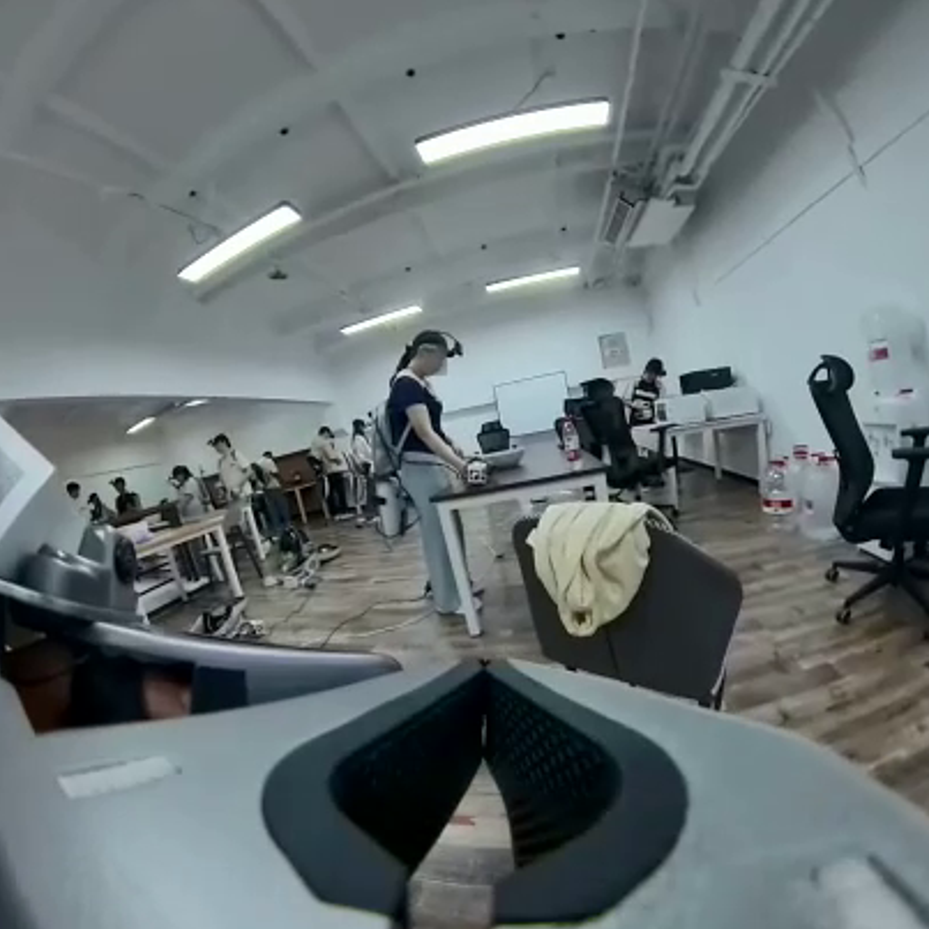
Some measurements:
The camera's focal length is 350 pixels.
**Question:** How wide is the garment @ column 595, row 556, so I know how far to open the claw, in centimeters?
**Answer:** 17.6 centimeters

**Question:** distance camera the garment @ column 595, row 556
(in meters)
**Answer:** 0.448 meters

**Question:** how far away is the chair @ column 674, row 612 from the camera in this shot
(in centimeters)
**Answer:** 48.6 centimeters

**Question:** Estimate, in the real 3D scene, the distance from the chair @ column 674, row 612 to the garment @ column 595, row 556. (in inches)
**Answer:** 7.0 inches

